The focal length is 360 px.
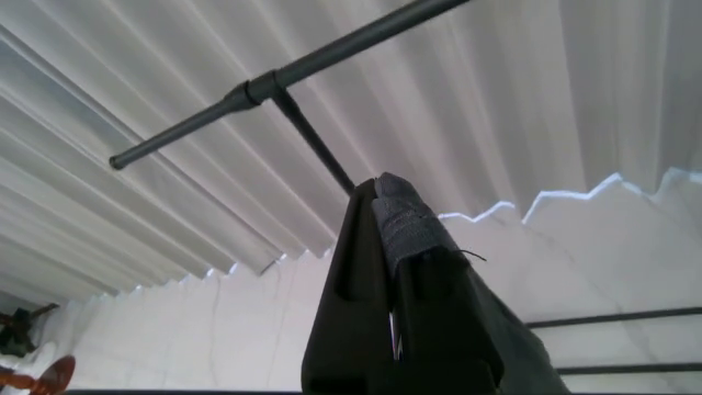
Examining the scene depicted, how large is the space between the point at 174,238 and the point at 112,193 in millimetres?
396

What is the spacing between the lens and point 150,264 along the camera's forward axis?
214.3 centimetres

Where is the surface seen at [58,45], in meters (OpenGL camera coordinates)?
(-0.874, 0.462, -1.059)

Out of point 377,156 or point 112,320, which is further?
point 112,320

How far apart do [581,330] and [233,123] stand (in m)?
1.31

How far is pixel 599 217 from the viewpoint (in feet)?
4.15

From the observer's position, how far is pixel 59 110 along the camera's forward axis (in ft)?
4.01

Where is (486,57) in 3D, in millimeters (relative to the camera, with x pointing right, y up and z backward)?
(385, 398, -998)

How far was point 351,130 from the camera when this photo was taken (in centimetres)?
123.9

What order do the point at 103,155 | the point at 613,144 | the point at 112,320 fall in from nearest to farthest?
the point at 613,144, the point at 103,155, the point at 112,320

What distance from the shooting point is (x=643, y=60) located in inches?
36.61

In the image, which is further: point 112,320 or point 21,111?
point 112,320

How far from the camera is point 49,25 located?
1.02 m

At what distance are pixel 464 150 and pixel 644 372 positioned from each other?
81.3cm

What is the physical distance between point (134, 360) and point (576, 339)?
2219mm

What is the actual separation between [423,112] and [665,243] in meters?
0.87

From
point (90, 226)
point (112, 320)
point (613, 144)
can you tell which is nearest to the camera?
point (613, 144)

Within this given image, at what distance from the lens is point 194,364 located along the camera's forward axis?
1.78 metres

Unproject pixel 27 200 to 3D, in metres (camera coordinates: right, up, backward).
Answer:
(-1.528, -0.004, -1.675)

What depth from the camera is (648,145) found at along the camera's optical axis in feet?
3.63

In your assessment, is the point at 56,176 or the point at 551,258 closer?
the point at 551,258

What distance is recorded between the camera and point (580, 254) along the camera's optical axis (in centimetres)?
122.5

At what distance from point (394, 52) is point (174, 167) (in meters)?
1.00
